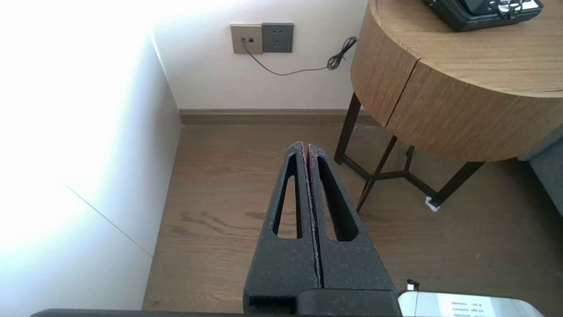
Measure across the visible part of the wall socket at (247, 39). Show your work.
Physical size ~ 8.4 cm
Edge pixels: (232, 39), (261, 39)
Size in the image = 261 - 232 = 29 px
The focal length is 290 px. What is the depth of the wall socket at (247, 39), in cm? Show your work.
Depth = focal length * physical size / size in the image = 290 * 8.4 / 29 = 84.0 cm
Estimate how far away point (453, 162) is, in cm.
100.6
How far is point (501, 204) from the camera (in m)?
0.910
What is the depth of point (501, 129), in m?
0.427
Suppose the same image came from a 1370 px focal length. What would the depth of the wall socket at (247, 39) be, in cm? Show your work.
Depth = focal length * physical size / size in the image = 1370 * 8.4 / 29 = 396.8 cm
